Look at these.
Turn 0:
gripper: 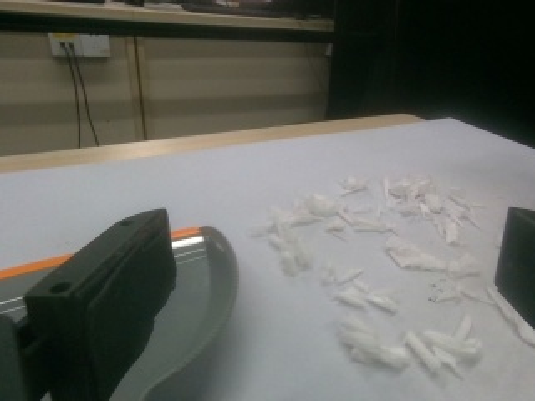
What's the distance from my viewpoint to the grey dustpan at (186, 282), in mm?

249

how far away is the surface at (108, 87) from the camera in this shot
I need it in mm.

1337

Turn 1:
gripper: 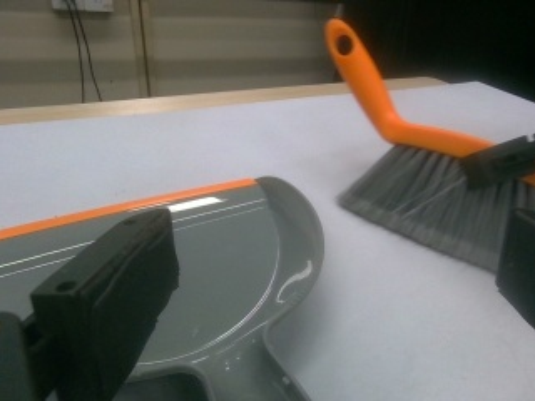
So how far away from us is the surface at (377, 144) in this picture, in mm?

374

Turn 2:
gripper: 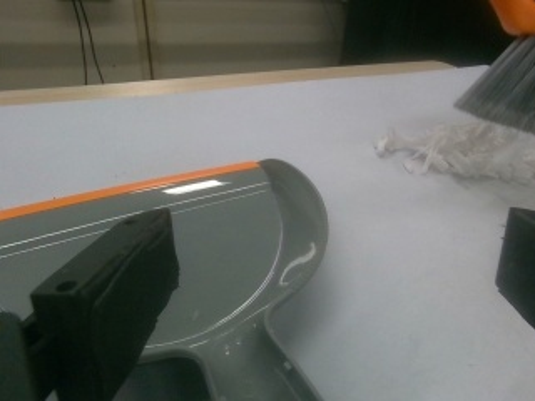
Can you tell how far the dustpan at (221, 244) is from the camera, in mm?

213

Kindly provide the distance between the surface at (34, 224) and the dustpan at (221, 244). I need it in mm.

102

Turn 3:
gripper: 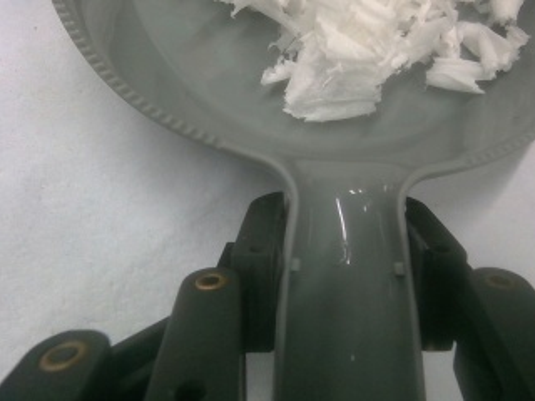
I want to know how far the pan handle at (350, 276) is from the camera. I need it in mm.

74

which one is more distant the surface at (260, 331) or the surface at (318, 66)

surface at (318, 66)

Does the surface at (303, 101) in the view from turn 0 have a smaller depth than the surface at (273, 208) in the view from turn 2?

no

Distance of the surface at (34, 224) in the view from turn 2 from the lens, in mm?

209

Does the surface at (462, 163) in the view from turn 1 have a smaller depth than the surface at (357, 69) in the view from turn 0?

yes

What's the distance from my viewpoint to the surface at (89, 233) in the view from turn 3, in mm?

115

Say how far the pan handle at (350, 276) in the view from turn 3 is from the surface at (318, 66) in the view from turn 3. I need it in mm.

63

